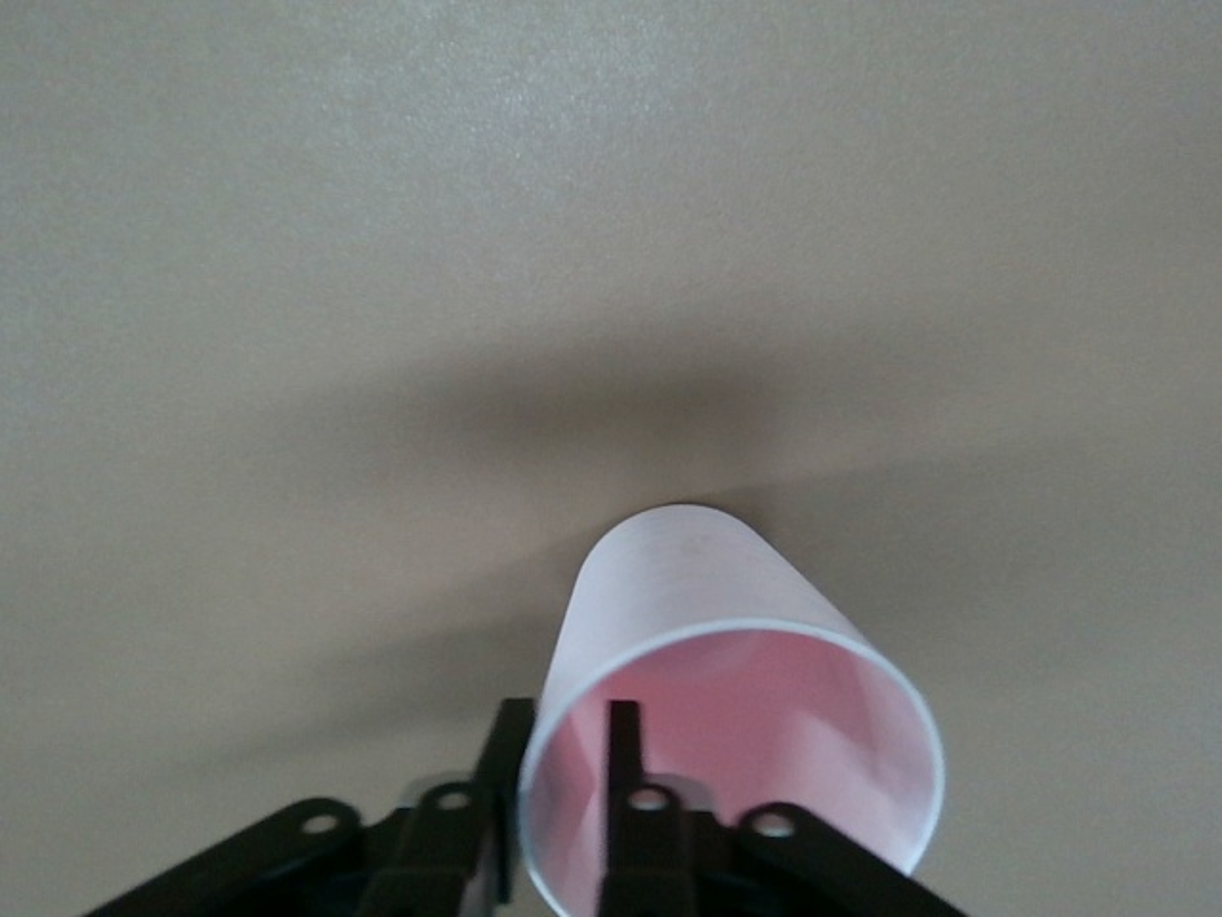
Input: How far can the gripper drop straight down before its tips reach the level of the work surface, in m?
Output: 0.046
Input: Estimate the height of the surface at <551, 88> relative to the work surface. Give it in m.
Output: 0.000
